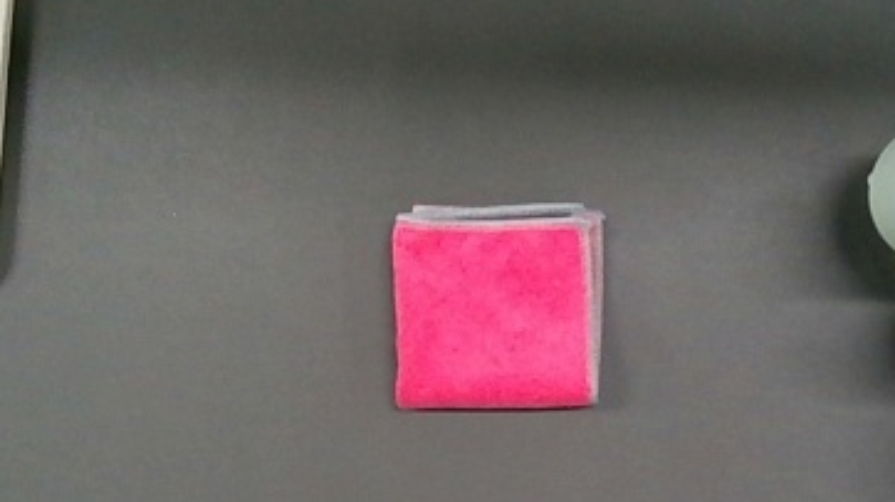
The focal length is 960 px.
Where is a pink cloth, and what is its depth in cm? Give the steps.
Pixel: (498, 283)
Edge pixels: (396, 306), (599, 306)
Size in the image = 599 - 396 = 203 px
Actual size: about 12.1 cm
Depth = focal length * actual size / size in the image = 960 * 12.1 / 203 = 57.2 cm
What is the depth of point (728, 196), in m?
0.579
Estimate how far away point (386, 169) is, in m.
0.588
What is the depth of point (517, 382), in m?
0.574
